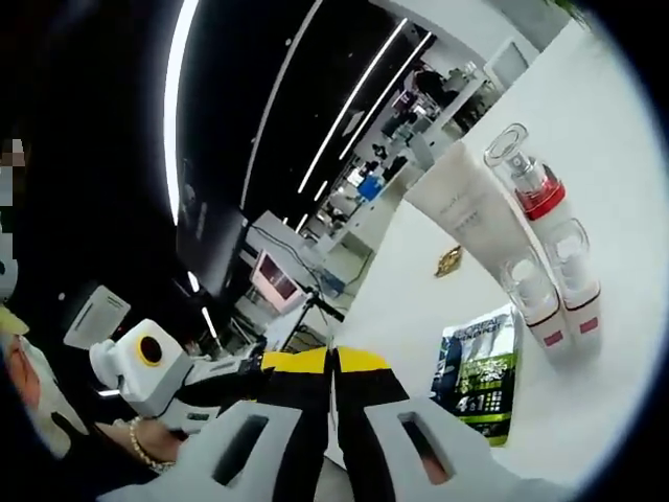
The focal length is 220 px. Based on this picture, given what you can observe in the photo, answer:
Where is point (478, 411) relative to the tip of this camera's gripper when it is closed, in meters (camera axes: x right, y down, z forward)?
(0.129, 0.098, 0.006)

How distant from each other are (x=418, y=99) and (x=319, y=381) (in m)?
5.247

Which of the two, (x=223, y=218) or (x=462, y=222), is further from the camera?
(x=223, y=218)

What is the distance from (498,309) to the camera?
0.679 ft

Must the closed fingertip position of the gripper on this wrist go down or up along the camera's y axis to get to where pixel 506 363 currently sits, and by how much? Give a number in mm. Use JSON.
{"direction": "down", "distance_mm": 55}

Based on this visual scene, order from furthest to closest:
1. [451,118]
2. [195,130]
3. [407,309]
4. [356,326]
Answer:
[195,130] > [451,118] > [356,326] > [407,309]

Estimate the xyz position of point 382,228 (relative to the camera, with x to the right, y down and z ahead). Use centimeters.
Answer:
(67.2, -30.6, 289.4)

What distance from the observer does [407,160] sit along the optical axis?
2332mm

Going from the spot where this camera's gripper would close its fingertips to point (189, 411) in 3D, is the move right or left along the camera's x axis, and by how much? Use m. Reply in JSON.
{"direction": "left", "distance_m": 0.118}

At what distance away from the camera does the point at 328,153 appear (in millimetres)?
5236

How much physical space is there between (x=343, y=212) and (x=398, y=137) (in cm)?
228.6

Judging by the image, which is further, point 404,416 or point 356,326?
point 356,326

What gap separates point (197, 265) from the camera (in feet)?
3.032

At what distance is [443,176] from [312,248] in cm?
404.1

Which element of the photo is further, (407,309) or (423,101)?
(423,101)

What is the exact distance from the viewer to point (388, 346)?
0.382 metres

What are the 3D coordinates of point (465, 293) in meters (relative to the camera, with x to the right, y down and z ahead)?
(0.202, 0.063, 0.286)

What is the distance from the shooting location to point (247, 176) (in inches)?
136.43

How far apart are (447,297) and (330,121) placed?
503.8 cm

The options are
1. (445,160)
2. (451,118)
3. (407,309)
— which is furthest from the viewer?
(451,118)

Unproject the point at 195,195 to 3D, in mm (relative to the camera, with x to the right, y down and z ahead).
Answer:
(-493, -205, 679)

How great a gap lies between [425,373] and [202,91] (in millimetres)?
2880

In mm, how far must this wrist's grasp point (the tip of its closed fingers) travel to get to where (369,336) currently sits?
387

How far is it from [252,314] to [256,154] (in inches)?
144.96

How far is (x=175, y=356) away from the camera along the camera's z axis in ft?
0.472

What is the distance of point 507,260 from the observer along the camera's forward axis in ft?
0.420

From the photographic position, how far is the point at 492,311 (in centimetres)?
21.3
